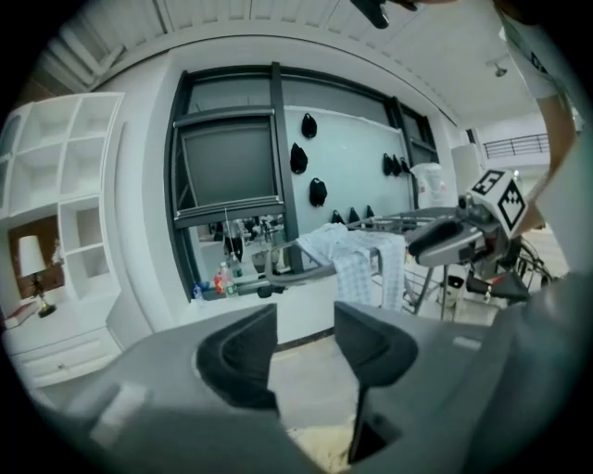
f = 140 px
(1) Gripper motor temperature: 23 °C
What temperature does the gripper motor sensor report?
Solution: 23 °C
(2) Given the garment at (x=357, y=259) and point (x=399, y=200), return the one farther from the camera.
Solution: Point (x=399, y=200)
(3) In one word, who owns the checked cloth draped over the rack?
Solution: Unknown
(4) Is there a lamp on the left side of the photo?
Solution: Yes, there is a lamp on the left side.
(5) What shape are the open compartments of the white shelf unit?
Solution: The compartments are roughly rectangular.
